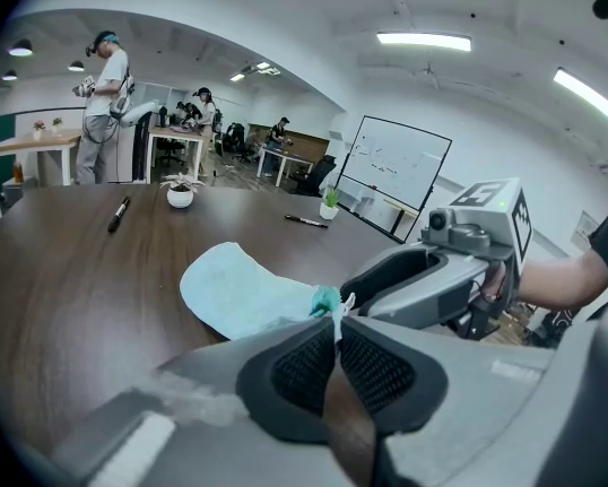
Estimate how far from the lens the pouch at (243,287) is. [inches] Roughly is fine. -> 9 in
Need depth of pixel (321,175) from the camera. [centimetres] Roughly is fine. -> 317 cm
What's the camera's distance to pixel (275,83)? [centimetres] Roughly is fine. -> 387 cm
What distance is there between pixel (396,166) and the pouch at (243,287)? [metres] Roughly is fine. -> 2.07 m
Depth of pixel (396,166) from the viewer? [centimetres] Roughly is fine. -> 168 cm
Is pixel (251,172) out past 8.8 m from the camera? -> No
